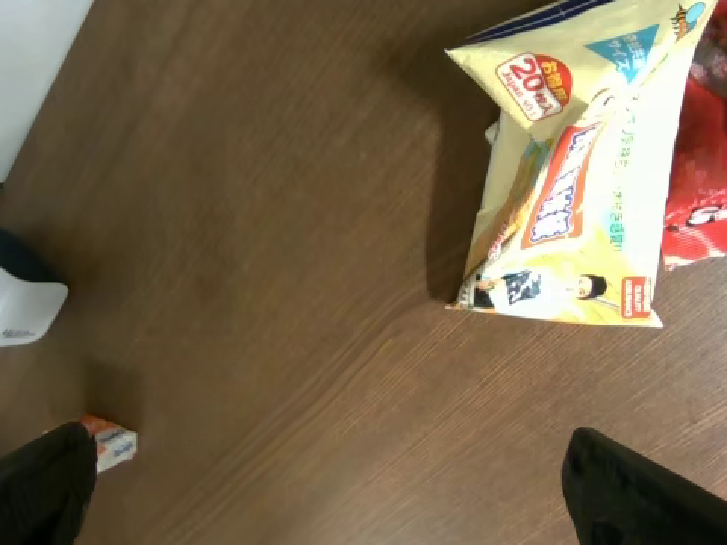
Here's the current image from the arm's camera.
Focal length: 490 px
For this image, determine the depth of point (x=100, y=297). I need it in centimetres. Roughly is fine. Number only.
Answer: 48
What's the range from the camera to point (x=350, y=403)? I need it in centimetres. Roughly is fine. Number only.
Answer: 41
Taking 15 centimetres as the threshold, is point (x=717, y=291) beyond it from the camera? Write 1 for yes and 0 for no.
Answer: 1
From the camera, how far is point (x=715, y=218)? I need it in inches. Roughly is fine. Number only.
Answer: 12
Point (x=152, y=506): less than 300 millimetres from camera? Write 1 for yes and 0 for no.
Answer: 0
